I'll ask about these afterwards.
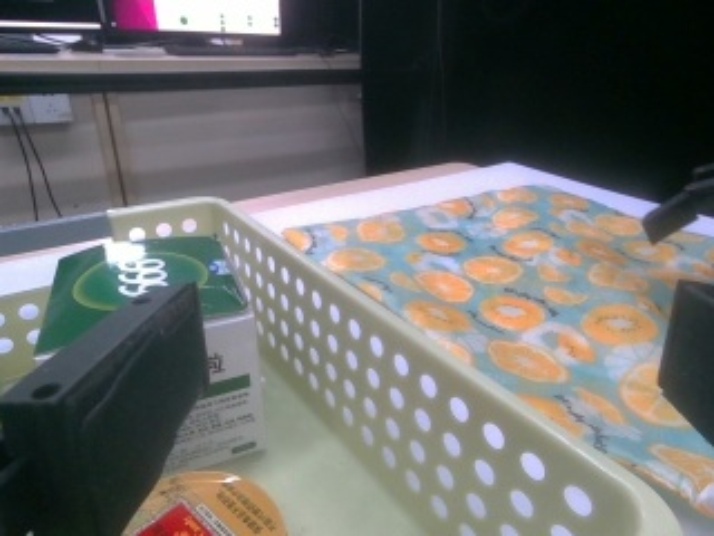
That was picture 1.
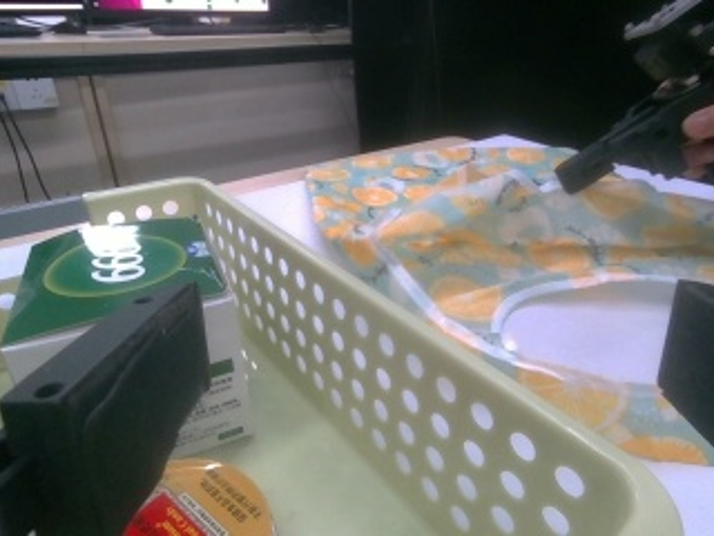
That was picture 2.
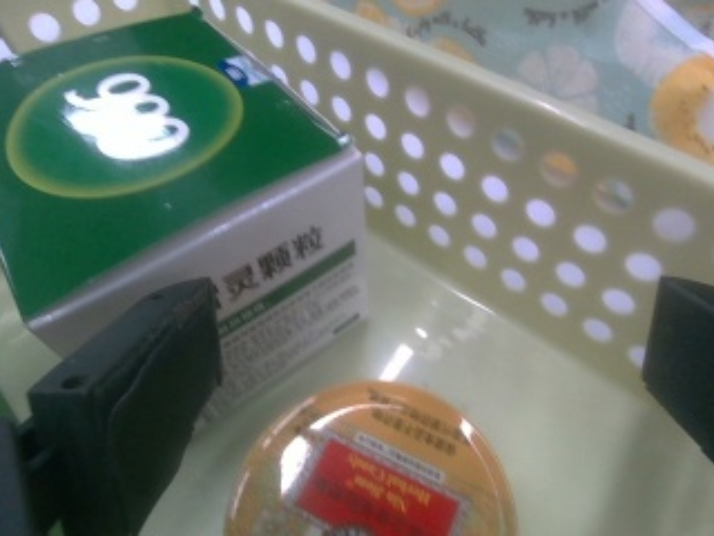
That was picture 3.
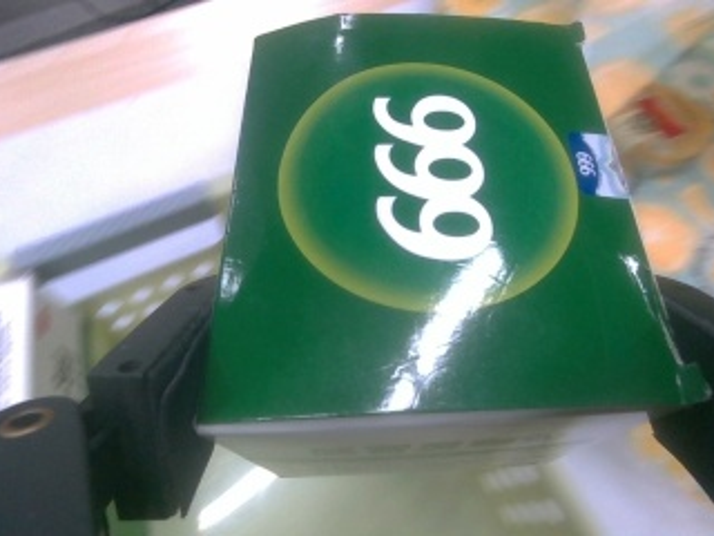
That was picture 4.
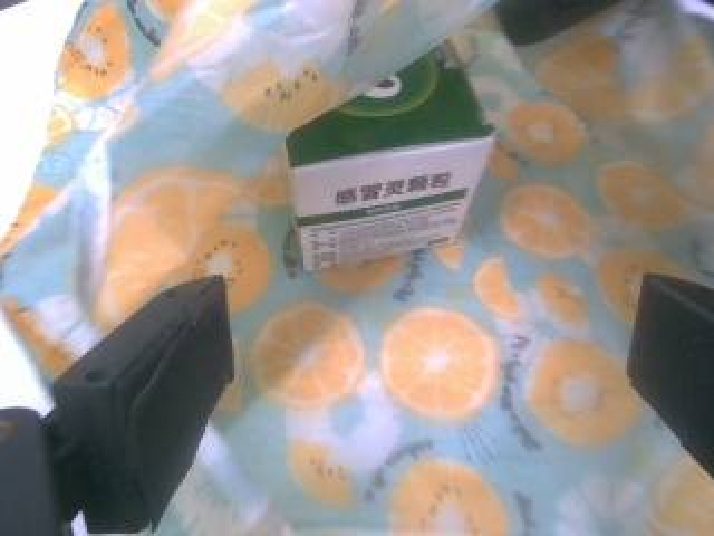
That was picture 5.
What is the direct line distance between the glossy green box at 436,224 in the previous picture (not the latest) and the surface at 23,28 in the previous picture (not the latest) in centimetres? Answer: 162.6 cm
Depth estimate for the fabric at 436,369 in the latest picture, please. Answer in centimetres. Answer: 20.7 cm from the camera.
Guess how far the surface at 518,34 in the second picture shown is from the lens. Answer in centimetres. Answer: Its depth is about 114.8 cm.
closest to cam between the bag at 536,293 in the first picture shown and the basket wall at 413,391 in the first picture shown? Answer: The basket wall is in front.
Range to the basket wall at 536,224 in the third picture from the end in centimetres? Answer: 13.6 cm or so.
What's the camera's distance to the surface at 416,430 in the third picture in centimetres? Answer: Around 12.6 cm.
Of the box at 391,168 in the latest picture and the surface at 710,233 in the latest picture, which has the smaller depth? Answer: Should be the box at 391,168 in the latest picture.
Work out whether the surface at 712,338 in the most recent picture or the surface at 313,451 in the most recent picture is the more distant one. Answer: The surface at 313,451 in the most recent picture sits farther back.
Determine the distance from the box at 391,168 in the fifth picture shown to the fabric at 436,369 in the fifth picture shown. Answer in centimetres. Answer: ~8.8 cm
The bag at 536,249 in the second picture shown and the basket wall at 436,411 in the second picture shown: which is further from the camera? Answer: That would be the bag.
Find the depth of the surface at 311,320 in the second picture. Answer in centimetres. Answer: About 21.8 cm from the camera.
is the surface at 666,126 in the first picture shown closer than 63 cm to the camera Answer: No
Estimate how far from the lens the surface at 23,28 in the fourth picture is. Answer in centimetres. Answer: 129.9 cm, roughly.
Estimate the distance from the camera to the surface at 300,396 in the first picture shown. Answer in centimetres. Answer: Depth: 26.0 cm.
